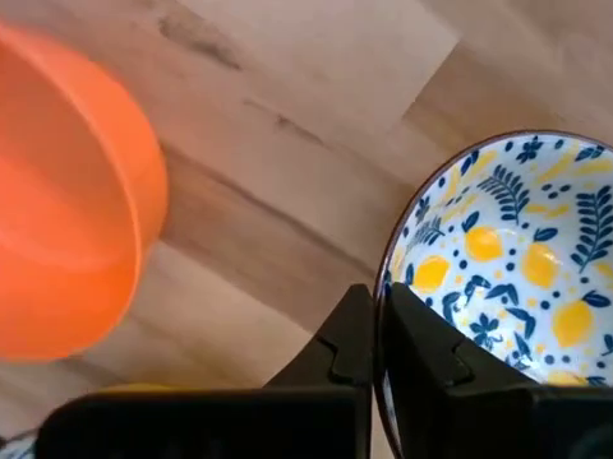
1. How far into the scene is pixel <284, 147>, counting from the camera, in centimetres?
roughly 15.4 cm
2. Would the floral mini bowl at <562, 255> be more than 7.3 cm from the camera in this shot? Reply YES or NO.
YES
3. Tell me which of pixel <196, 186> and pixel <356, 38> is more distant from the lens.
pixel <196, 186>
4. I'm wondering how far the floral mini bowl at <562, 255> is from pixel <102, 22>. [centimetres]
roughly 17.7 cm
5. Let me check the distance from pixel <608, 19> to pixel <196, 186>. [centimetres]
roughly 15.2 cm
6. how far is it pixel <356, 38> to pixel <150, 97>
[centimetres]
roughly 7.7 cm
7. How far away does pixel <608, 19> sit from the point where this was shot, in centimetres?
roughly 11.8 cm
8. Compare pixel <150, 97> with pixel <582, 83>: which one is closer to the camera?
pixel <582, 83>
